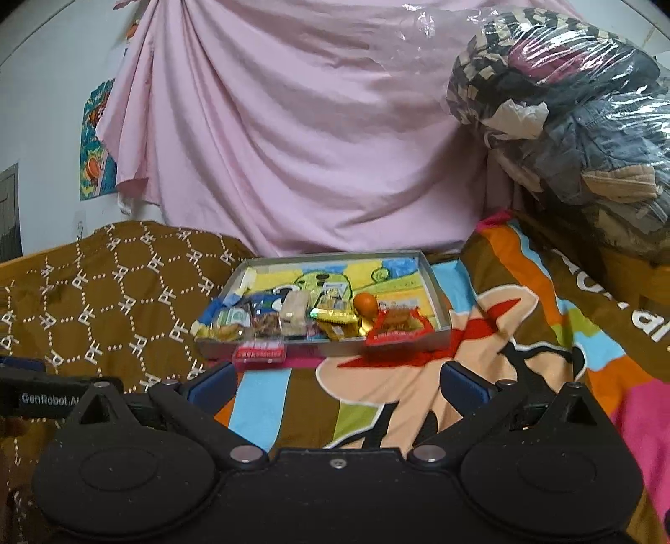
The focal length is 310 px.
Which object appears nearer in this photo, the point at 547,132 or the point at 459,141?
the point at 547,132

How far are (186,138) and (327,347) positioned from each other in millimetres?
561

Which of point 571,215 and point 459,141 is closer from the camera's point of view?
point 571,215

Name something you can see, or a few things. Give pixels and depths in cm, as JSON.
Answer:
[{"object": "small orange snack", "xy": [363, 302], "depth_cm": 43.6}, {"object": "red packet", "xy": [394, 328], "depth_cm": 39.0}, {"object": "red-and-white packet", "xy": [260, 351], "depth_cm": 36.8}, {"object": "pale wrapped bar", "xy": [295, 316], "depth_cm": 39.4}, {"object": "shallow grey tray", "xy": [437, 307], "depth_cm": 46.5}, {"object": "colourful cartoon blanket", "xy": [524, 334], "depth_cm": 32.6}]

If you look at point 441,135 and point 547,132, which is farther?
point 441,135

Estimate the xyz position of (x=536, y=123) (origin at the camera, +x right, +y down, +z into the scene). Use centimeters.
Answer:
(29.3, -24.7, 35.0)

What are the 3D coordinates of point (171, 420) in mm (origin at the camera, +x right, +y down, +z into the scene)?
(-44, 34, 68)

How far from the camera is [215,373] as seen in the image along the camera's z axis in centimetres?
10.7

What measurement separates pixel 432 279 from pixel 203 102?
0.642 m

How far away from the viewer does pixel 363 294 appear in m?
0.442

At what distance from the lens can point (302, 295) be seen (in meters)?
0.483

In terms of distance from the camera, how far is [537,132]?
1.185ft

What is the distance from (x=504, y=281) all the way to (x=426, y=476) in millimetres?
448

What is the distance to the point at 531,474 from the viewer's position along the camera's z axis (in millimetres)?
44

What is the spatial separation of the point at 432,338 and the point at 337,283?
0.736 feet

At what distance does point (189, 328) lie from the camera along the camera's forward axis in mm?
448

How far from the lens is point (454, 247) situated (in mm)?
627

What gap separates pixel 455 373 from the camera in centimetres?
11.3
